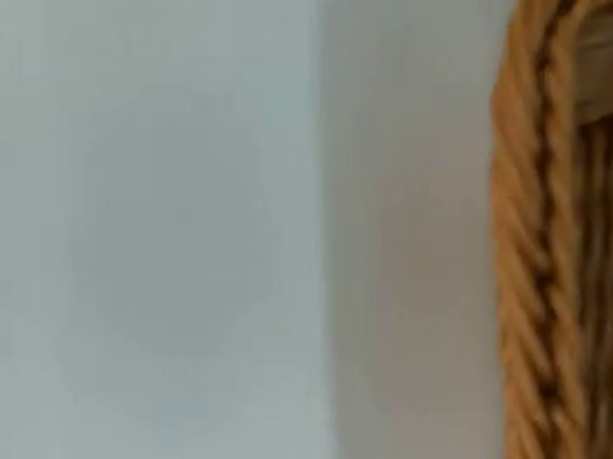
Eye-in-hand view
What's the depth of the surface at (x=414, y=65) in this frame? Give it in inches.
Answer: Around 11.6 in
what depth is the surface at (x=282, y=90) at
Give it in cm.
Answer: Around 28.6 cm
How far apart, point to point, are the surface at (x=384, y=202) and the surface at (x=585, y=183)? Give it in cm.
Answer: Around 5.3 cm
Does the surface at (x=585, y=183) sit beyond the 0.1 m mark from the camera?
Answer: Yep
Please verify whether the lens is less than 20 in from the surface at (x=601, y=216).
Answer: Yep
